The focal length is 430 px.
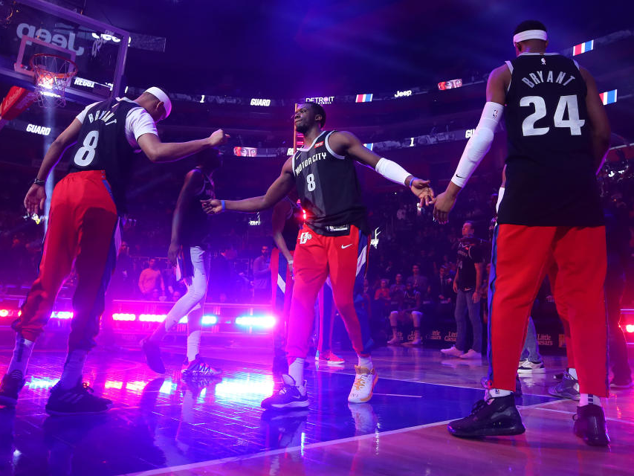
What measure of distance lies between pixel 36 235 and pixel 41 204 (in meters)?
21.2

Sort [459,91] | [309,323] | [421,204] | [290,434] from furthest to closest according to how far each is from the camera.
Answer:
[459,91] > [309,323] > [421,204] > [290,434]

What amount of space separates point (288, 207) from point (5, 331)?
19.1 ft

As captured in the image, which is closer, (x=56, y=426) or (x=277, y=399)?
(x=56, y=426)

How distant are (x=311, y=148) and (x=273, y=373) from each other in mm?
2447

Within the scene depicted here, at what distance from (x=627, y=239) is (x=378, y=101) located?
22952 millimetres

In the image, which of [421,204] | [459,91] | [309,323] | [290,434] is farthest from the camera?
[459,91]

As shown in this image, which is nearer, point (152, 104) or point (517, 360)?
point (517, 360)

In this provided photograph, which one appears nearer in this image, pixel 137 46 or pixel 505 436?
pixel 505 436

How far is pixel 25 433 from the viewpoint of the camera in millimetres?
1955

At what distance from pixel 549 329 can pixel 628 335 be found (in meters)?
1.25

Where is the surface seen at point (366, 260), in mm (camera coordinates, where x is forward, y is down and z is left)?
(3314, 173, -373)

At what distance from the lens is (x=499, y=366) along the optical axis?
2.14m

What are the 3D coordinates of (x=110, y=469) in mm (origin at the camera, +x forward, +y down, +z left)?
(1497, 809, 722)

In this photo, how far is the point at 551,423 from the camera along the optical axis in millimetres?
2455

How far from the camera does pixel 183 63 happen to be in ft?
84.8

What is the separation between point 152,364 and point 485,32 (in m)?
22.5

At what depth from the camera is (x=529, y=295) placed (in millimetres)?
2111

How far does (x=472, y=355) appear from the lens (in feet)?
21.9

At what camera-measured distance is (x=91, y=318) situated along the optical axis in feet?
8.49

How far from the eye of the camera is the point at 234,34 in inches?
974

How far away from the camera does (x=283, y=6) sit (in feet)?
69.3

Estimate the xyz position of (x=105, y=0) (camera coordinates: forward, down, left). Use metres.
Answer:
(20.35, -11.28, 10.07)
